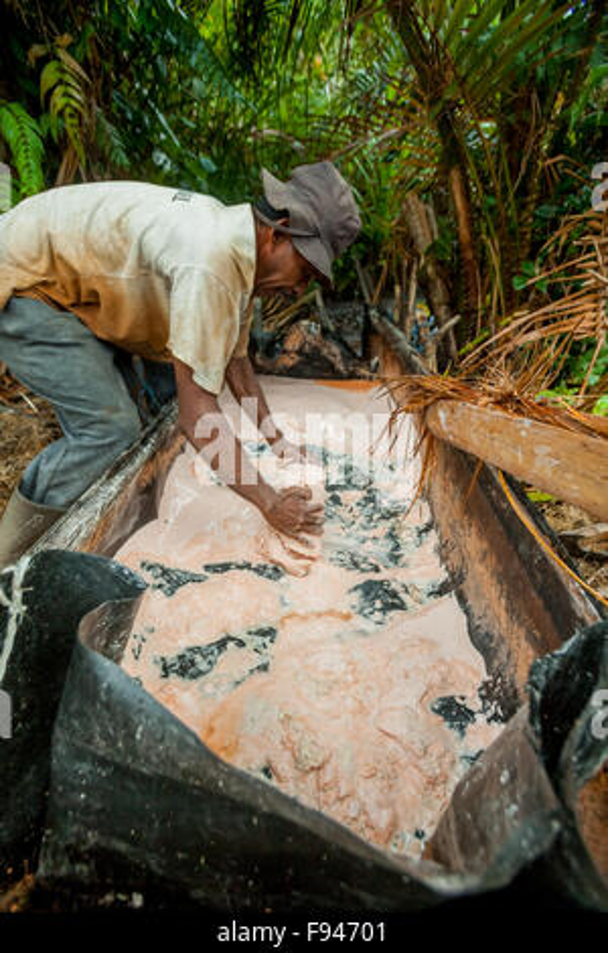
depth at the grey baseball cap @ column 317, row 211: 1.23 m
